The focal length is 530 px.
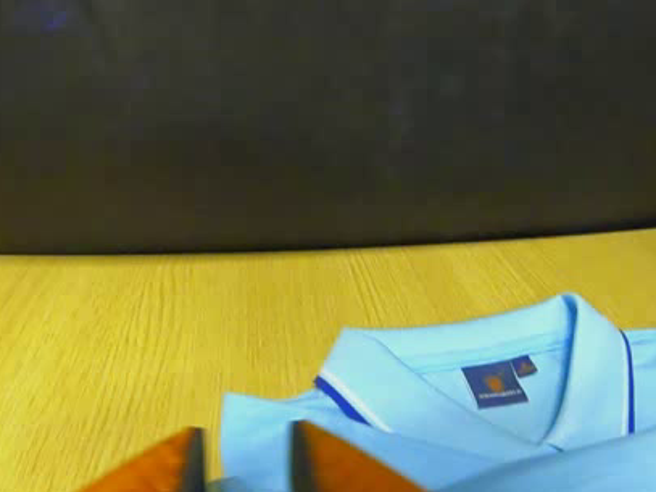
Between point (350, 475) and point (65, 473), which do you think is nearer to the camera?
point (350, 475)

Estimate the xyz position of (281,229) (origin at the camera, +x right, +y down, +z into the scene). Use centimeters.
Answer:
(-3.0, -1.2, 32.9)

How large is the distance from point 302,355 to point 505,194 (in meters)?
0.18

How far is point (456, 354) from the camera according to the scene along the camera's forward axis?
0.835 feet

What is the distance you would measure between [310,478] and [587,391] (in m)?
0.16

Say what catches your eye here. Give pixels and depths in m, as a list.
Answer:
- light blue polo shirt (635,463): 0.175 m
- collar (505,371): 0.244 m

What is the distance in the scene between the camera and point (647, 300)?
0.995 feet

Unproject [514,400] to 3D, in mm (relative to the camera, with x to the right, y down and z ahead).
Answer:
(91, 83, 226)

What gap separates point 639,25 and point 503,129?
5.31 inches

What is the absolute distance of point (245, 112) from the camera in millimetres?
272

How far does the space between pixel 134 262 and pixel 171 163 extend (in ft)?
0.29

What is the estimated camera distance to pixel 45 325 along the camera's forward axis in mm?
263

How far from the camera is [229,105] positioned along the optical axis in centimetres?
26.9

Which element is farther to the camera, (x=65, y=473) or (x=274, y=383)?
(x=274, y=383)

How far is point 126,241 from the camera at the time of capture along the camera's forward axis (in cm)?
31.9

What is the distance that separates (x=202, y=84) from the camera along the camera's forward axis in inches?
10.16

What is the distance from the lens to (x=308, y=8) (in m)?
0.24

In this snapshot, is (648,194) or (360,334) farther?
(648,194)
